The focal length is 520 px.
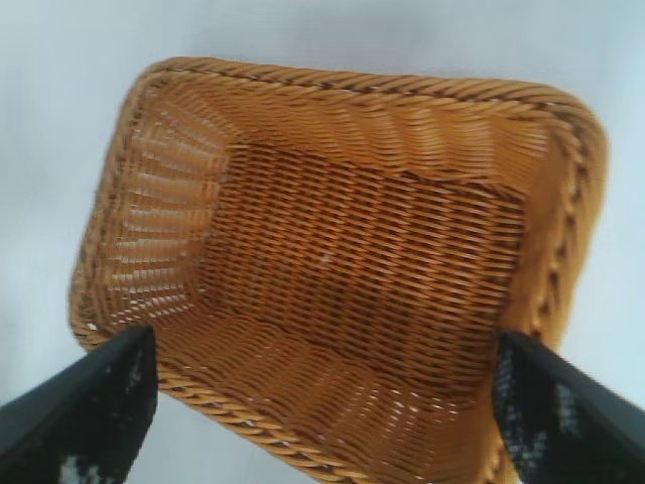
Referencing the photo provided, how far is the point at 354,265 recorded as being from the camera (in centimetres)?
32.3

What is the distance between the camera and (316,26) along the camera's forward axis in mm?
364

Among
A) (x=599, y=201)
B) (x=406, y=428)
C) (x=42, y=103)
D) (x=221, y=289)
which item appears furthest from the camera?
(x=42, y=103)

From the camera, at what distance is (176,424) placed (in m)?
0.37

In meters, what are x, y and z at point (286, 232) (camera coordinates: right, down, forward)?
(-0.027, 0.001, 0.351)

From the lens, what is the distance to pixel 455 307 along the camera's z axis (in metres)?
0.29

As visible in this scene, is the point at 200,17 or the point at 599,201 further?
the point at 200,17

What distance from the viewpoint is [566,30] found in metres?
0.29

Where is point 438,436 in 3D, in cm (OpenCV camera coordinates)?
(5.6, 10.1, 25.7)

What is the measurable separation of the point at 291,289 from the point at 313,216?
0.167 feet

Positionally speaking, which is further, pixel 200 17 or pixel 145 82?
pixel 200 17

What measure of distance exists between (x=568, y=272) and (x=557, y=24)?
17.1cm

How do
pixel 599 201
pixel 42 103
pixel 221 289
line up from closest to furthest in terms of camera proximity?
pixel 599 201, pixel 221 289, pixel 42 103

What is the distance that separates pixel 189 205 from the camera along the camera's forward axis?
369 millimetres

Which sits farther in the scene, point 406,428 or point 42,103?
point 42,103

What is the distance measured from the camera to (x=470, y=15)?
1.039 ft

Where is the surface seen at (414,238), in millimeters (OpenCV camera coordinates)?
(53, 5, 308)

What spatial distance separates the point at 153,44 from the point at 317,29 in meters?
0.16

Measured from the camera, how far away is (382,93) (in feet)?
0.81

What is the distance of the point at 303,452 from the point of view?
0.751 ft

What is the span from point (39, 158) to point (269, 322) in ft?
0.95

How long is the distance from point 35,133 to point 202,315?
0.27 m

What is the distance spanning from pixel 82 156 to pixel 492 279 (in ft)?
1.18
